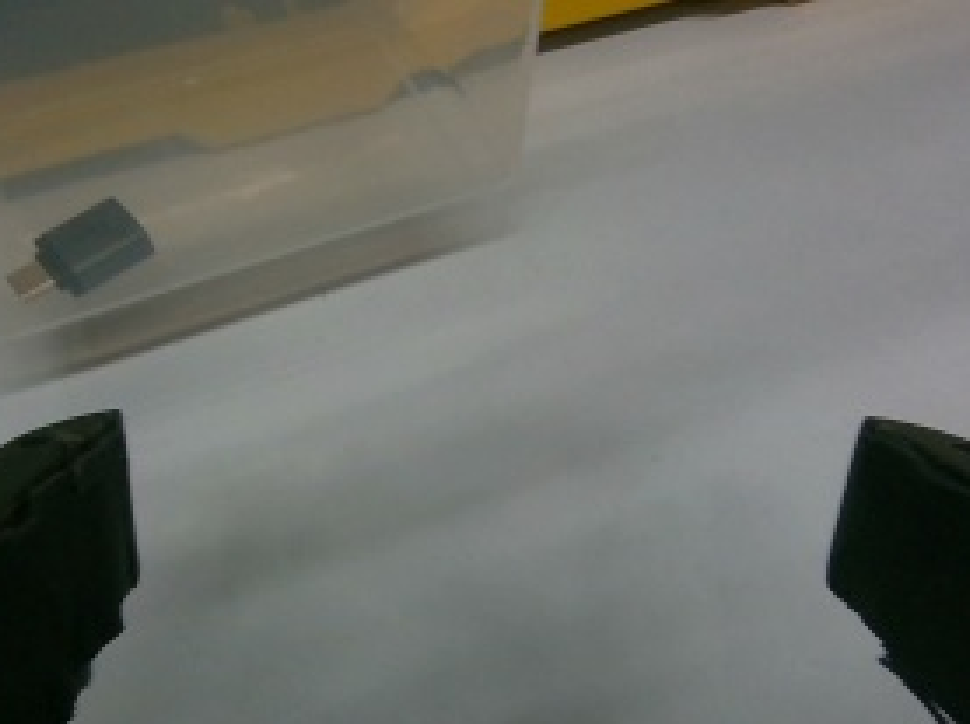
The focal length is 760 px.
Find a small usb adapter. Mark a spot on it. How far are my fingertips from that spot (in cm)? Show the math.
Where the fingertips would meet: at (477, 470), depth ≈ 11.4 cm
Small usb adapter: at (96, 246), depth ≈ 14.5 cm
Ahead = object depth - fingertip depth = 14.5 - 11.4 = 3.1 cm
Right of the fingertips ≈ -7.0 cm
Down from the fingertips ≈ -4.1 cm
Distance = sqrt(ahead^2 + right^2 + down^2) = sqrt(3.1^2 + (-7.0)^2 + (-4.1)^2) = 8.7 cm
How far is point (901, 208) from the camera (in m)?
0.190
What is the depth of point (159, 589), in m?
0.139
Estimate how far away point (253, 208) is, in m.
0.175
